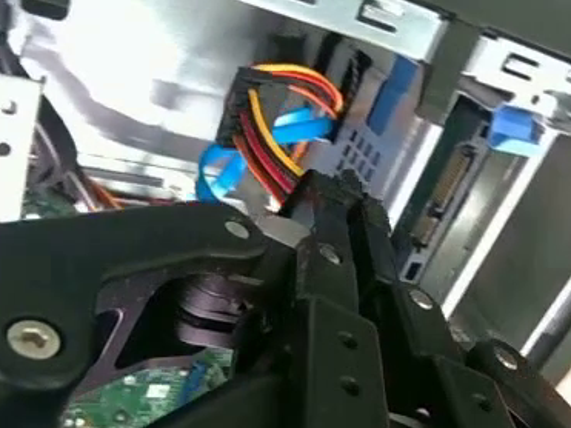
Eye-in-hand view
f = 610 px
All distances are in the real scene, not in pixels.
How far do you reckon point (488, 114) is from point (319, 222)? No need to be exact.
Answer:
89 mm.
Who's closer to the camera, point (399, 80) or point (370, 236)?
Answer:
Point (370, 236).
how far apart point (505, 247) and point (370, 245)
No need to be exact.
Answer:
169 mm.
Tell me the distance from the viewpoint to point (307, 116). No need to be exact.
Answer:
233 mm.
